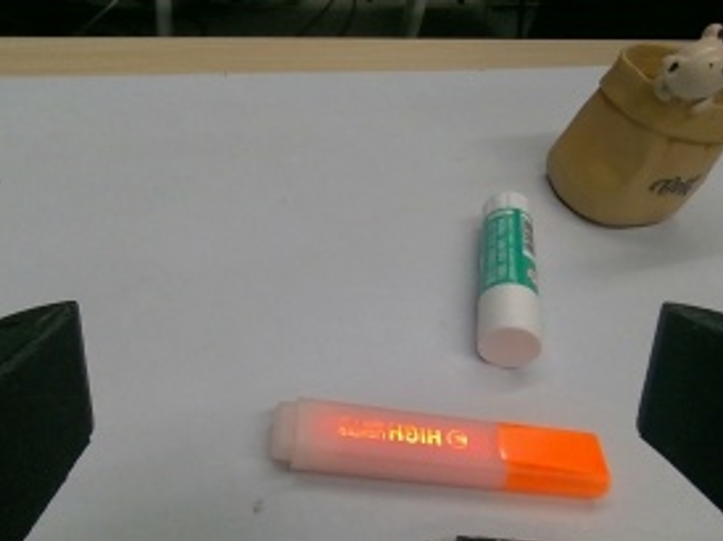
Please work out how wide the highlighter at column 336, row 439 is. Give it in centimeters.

2.2 cm.

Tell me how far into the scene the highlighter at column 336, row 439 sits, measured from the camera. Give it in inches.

7.6 in.

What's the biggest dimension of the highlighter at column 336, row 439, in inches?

4.7 in.

